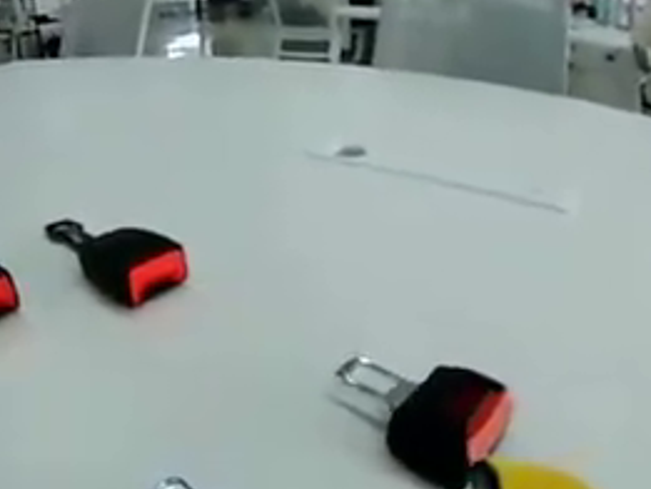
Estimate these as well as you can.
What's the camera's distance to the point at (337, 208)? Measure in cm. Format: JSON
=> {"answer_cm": 46.5}
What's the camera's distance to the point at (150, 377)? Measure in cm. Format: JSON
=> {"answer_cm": 26.1}
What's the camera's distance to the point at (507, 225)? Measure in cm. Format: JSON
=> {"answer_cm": 45.4}
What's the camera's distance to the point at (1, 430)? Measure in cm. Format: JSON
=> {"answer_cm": 21.0}
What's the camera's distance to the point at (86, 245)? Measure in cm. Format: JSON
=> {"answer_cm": 33.8}
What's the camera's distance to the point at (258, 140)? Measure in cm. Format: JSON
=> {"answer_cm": 64.1}
